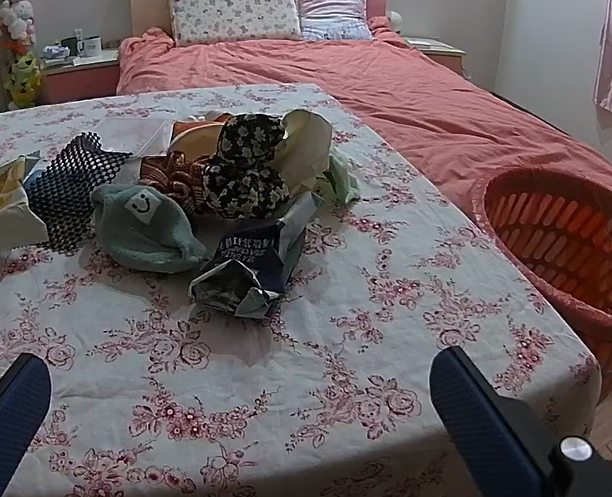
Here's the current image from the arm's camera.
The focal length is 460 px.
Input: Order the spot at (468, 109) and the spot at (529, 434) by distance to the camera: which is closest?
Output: The spot at (529, 434)
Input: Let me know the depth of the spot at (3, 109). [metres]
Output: Approximately 2.11 metres
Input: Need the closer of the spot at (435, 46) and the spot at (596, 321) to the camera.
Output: The spot at (596, 321)
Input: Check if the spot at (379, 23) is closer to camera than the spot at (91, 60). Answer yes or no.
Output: No
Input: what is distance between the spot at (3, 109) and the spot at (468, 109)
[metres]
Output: Approximately 2.38 metres
